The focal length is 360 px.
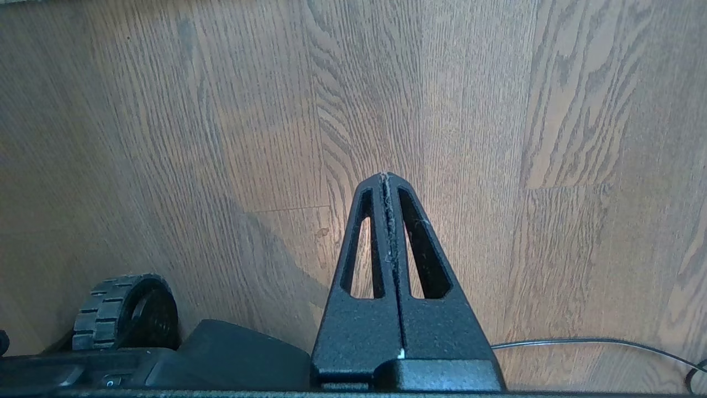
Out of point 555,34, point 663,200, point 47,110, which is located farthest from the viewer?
point 663,200

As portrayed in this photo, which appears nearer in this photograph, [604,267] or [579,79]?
[579,79]

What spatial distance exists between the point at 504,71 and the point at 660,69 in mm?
180

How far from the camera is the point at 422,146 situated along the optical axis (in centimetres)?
43.8

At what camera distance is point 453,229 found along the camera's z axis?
483 millimetres

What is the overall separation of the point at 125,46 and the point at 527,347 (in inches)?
27.37

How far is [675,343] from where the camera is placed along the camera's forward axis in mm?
576

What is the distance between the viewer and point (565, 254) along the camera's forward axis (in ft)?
1.630

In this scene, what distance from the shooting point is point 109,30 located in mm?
391

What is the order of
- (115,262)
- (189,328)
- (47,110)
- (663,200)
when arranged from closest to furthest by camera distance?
1. (47,110)
2. (663,200)
3. (115,262)
4. (189,328)

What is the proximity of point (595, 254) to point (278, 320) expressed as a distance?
47.9 centimetres

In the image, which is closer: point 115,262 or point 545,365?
point 115,262

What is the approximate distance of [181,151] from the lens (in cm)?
44.8

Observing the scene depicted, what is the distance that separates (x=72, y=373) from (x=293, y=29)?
408mm

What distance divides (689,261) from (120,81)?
799 mm

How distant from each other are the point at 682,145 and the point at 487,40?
289 mm

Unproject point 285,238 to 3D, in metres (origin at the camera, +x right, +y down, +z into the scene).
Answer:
(-0.097, 0.052, 0.496)

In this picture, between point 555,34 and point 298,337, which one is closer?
point 555,34

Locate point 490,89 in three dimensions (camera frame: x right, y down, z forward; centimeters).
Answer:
(15.7, -13.0, 41.0)

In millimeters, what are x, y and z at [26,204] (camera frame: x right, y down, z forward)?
(-445, 4, 481)

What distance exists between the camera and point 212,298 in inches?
21.32

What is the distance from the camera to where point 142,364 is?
348 mm

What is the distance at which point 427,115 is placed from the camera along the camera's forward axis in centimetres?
42.3
